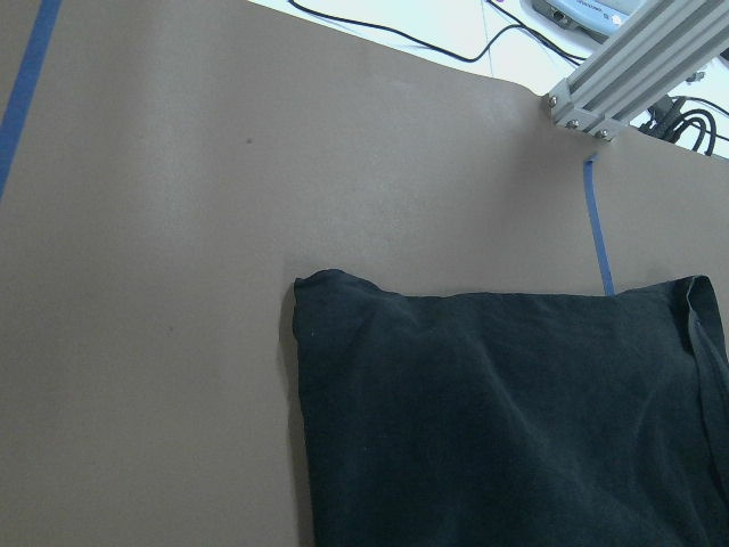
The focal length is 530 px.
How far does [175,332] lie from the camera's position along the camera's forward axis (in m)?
0.263

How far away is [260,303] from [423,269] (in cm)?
11.0

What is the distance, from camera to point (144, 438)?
0.788 ft

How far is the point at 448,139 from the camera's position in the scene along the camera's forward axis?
0.392 m

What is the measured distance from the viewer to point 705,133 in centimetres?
59.8

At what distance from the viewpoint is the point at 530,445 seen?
0.300 meters

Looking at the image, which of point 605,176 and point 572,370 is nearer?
point 572,370

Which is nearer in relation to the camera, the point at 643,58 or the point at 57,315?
the point at 57,315

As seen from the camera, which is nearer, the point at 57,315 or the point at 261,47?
the point at 57,315

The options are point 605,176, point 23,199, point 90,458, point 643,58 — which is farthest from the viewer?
point 605,176

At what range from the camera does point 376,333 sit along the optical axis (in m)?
0.294

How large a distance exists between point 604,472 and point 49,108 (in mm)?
381

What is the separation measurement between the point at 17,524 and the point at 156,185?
0.557 ft

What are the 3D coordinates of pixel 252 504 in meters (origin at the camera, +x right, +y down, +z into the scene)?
(-0.053, 0.107, 0.249)

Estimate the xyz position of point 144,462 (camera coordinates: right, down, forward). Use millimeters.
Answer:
(-99, 83, 236)

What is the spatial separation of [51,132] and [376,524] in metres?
0.262

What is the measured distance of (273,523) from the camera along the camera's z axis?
0.250 meters

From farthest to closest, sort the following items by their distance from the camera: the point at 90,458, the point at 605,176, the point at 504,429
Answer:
the point at 605,176 > the point at 504,429 > the point at 90,458

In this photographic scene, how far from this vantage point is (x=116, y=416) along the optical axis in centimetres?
23.9

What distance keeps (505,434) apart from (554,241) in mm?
167

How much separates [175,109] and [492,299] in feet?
0.748

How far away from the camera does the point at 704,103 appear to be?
0.788 m

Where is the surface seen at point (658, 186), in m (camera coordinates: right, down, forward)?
(0.267, -0.082, 0.481)
